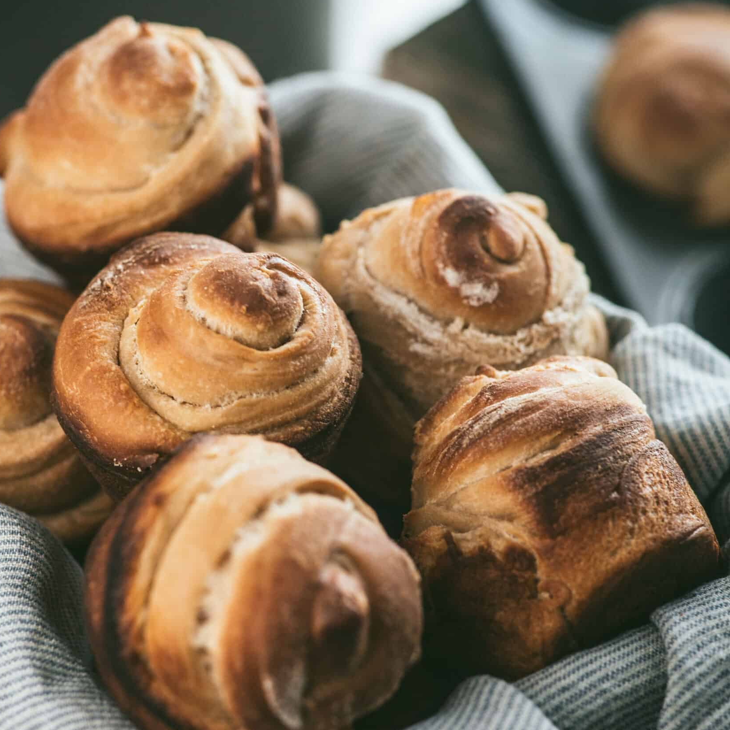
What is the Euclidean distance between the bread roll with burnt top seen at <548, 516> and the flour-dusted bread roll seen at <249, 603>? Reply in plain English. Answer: Looks like 7.7 centimeters.
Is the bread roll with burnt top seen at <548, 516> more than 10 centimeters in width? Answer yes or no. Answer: No.
